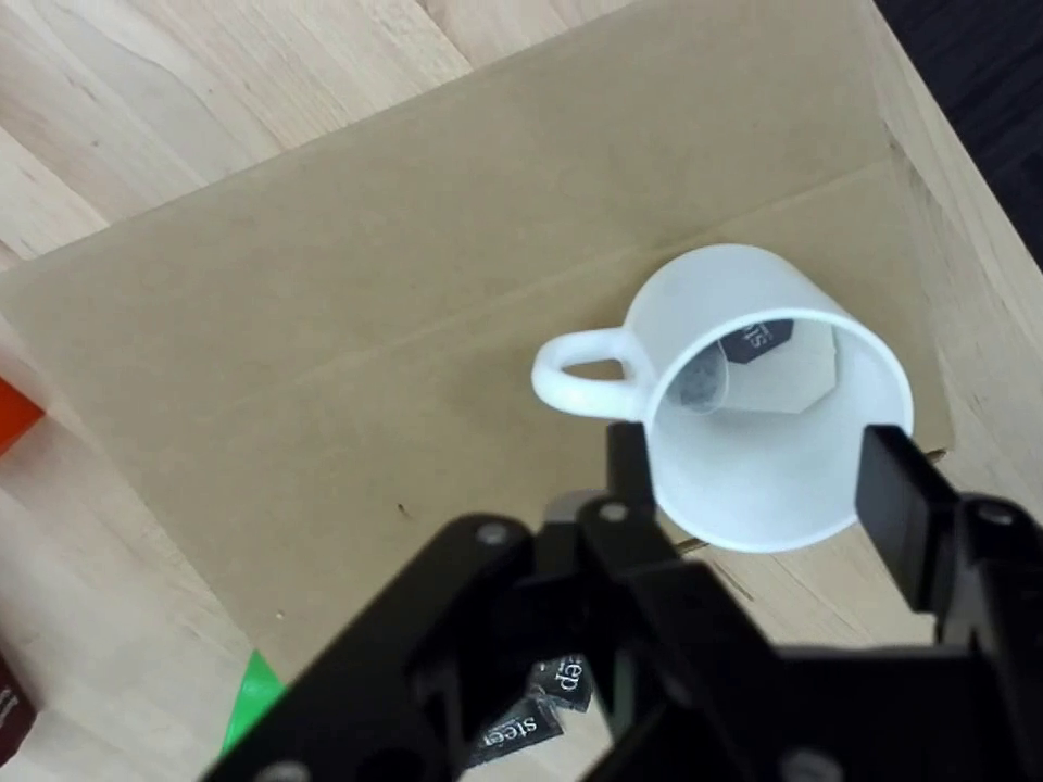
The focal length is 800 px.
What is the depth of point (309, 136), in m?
0.352
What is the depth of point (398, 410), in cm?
31.2
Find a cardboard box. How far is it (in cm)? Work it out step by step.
Location: (287, 335)
Opposite edges: (115, 462), (895, 190)
Apparent span = sqrt((895 - 115)**2 + (462 - 190)**2) = 826 px
Physical span ~ 31.6 cm
Depth = focal length * physical span / apparent span = 800 * 31.6 / 826 = 30.6 cm
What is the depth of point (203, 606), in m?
0.438
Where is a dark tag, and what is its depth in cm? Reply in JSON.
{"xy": [765, 340], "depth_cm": 28.8}
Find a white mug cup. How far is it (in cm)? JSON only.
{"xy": [755, 470], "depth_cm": 26.5}
